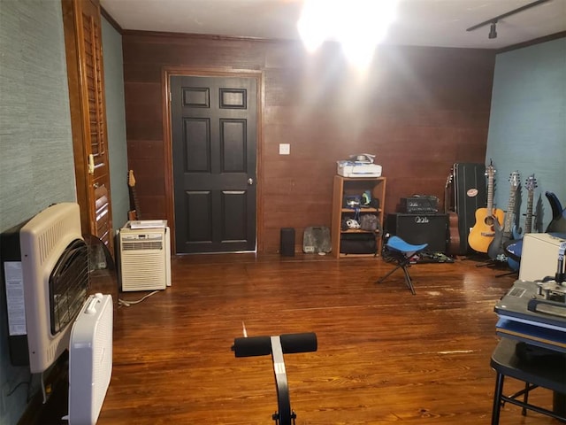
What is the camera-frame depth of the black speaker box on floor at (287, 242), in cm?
490.2
